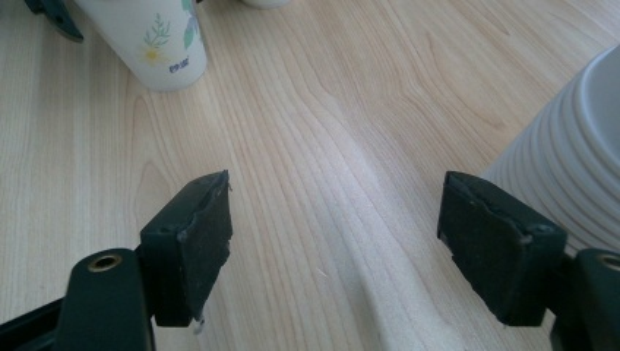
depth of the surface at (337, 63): 0.238 metres.
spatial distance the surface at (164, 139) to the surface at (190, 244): 0.162 metres.
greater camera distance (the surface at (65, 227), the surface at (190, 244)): The surface at (65, 227).
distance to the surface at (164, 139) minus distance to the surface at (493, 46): -0.032 metres.
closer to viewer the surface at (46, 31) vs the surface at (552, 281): The surface at (552, 281).
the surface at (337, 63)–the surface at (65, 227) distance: 0.206 metres.
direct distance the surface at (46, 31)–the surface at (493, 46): 0.364 metres.
